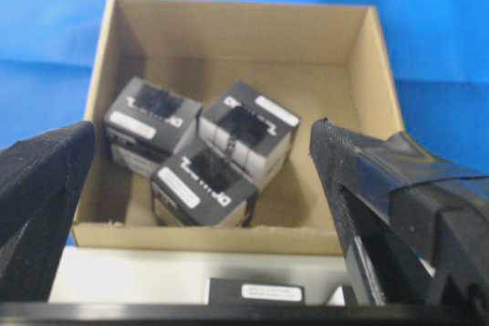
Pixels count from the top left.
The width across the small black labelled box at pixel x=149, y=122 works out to 0.061 m.
